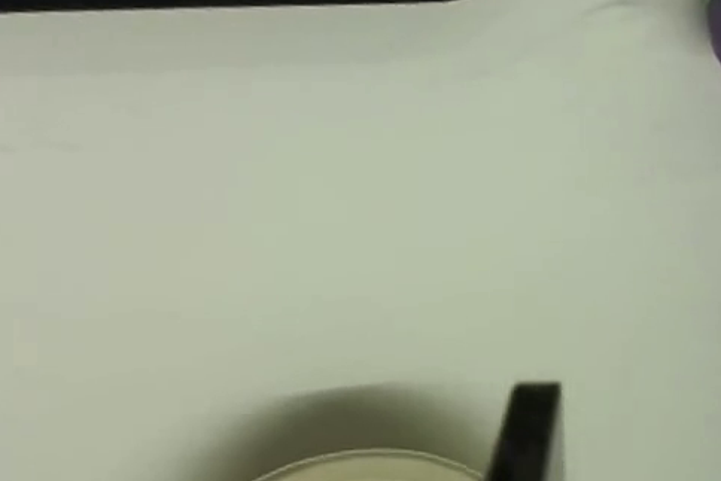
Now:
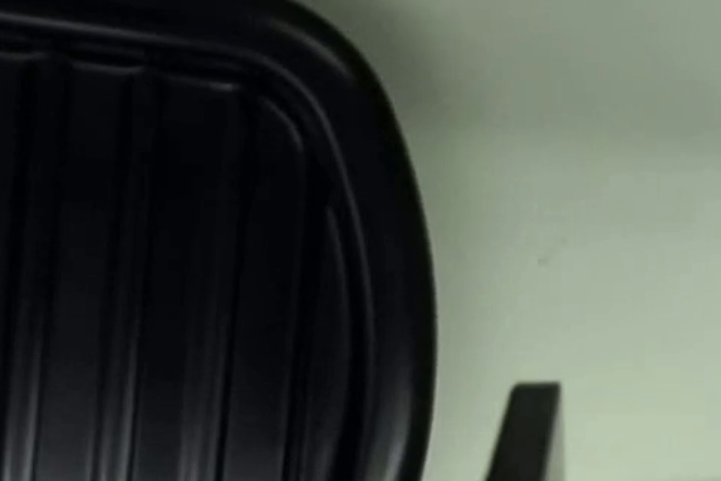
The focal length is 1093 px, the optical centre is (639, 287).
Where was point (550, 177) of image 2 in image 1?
out of view
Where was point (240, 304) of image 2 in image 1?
out of view
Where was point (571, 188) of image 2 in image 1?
out of view
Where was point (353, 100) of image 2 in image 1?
out of view
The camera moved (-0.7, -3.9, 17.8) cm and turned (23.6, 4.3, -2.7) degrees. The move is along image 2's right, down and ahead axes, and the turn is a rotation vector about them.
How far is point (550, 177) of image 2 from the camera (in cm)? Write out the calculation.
In image 1: out of view, so can't triangulate
Depth ≈ 24.8 cm
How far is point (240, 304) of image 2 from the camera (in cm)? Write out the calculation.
In image 1: out of view, so can't triangulate
Depth ≈ 22.5 cm
